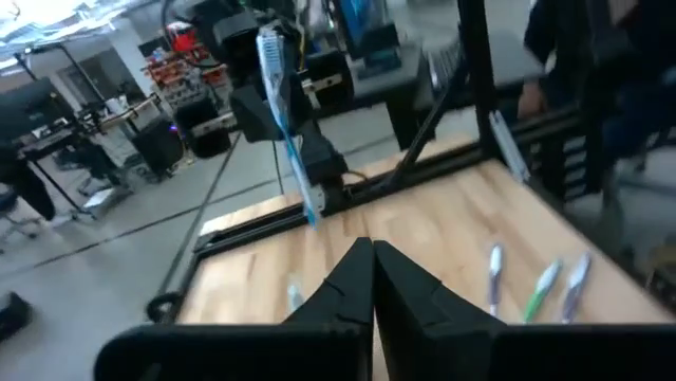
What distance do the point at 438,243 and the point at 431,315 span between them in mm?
607

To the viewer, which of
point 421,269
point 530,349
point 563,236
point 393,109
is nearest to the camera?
point 530,349

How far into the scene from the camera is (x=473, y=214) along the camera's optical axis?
2.233 feet

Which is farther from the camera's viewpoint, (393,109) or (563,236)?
(393,109)

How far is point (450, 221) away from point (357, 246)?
62.0cm

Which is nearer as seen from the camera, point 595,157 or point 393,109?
point 595,157

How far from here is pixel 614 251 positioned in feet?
1.696

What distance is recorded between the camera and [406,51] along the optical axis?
4.436ft

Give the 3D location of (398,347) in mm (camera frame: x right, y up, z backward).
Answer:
(13, -34, -75)

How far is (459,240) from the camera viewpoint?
24.81 inches

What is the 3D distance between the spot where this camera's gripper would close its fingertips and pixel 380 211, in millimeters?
674

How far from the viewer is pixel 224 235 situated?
2.832ft

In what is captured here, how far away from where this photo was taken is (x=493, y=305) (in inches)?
19.76

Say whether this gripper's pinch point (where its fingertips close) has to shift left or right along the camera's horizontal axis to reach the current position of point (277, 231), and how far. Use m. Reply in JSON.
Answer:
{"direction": "left", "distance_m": 0.163}

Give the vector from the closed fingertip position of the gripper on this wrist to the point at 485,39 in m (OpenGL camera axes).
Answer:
(0.252, 0.299, -0.506)

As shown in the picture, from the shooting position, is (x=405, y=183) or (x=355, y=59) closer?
(x=405, y=183)

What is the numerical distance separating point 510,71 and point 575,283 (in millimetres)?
755

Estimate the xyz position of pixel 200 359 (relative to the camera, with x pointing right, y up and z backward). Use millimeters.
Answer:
(-15, -17, -36)

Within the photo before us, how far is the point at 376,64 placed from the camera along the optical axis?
4.362ft

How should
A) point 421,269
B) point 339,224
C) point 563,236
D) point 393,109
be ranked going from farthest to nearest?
point 393,109
point 339,224
point 563,236
point 421,269

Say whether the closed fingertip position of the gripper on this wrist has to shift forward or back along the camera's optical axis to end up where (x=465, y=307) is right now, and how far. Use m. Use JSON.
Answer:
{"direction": "back", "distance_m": 0.045}

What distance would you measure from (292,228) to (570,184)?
2.328 feet

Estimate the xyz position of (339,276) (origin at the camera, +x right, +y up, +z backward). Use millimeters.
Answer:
(0, -19, -78)

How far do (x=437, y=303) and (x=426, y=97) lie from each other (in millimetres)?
1074

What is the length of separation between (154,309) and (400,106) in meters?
0.882

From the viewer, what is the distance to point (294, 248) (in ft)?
2.497

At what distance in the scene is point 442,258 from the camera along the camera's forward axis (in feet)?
1.992
